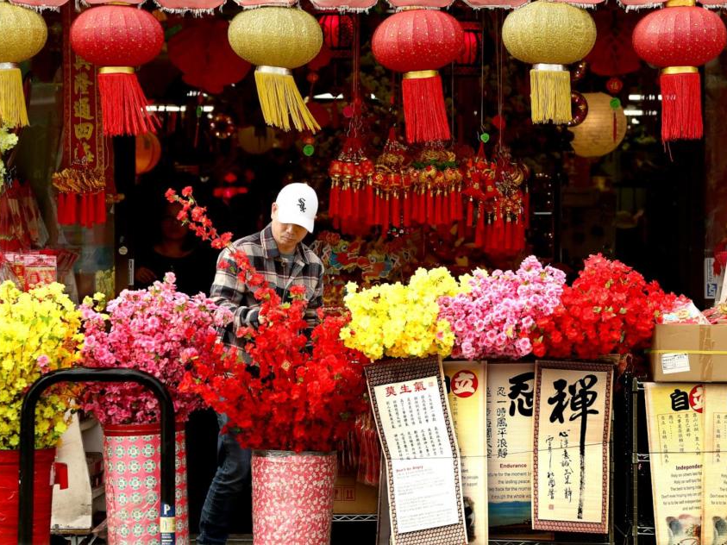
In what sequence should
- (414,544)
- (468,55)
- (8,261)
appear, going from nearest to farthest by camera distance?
(414,544) < (8,261) < (468,55)

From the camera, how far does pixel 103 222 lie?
14.0 meters

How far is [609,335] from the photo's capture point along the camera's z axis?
346 inches

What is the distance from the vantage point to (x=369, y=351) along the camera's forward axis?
338 inches

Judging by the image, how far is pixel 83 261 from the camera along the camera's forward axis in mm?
14862

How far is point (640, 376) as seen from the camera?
989cm

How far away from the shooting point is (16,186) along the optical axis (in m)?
13.7

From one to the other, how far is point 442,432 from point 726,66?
6.42 meters

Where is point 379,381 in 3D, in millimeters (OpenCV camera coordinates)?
(65, 454, 8937)

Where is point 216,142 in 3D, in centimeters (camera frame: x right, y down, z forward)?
(-127, -112, 1854)

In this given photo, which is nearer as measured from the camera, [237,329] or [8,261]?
[237,329]

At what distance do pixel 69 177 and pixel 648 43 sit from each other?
4.58 m

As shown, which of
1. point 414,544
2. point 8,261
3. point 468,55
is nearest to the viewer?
point 414,544

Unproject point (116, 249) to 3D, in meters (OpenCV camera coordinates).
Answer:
(-1.77, -0.16, 15.43)

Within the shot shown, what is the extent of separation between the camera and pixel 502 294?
29.0ft

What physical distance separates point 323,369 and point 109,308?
3.44 feet

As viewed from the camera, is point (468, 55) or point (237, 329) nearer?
point (237, 329)

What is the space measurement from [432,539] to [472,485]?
1.05 feet

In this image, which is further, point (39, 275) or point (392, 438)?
point (39, 275)

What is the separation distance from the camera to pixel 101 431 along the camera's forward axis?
37.3 feet

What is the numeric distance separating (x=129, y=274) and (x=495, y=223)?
2.99 meters

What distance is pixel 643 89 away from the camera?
61.8 ft

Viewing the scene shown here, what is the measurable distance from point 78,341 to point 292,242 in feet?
4.46
